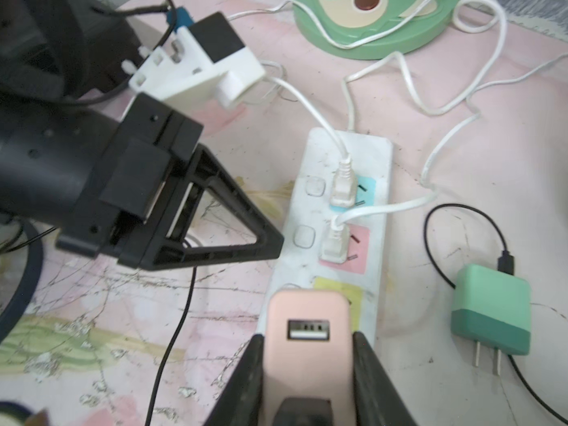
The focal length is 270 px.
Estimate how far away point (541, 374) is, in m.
0.188
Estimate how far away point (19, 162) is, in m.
0.111
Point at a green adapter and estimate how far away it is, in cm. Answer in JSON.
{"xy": [490, 309], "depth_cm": 18.1}
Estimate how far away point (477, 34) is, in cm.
34.6
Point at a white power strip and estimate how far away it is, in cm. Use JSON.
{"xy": [352, 277], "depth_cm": 19.6}
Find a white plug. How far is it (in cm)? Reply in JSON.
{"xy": [333, 252], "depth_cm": 19.7}
